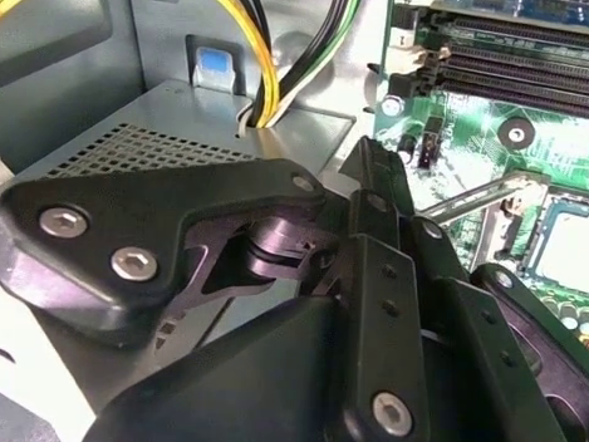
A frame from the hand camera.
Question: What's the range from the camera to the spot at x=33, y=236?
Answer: About 6.9cm

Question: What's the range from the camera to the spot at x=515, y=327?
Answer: About 10.8cm

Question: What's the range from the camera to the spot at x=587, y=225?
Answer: About 16.3cm

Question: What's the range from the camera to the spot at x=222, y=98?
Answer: About 20.4cm

